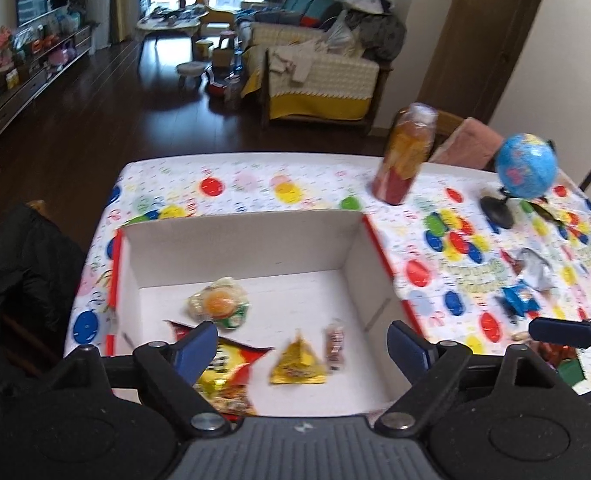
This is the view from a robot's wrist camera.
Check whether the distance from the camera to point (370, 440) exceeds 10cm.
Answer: no
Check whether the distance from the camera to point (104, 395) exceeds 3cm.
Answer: yes
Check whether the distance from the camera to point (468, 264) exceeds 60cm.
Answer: no
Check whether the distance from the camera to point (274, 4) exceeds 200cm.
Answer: yes
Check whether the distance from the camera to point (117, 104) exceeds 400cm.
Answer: no
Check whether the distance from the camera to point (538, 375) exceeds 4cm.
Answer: yes
